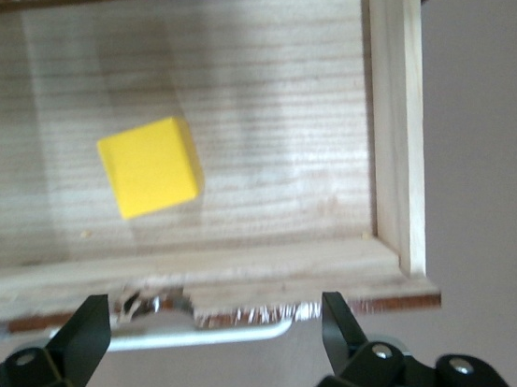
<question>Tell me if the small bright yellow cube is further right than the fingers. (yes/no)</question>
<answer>no</answer>
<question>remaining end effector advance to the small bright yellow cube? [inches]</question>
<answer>2.1 in</answer>
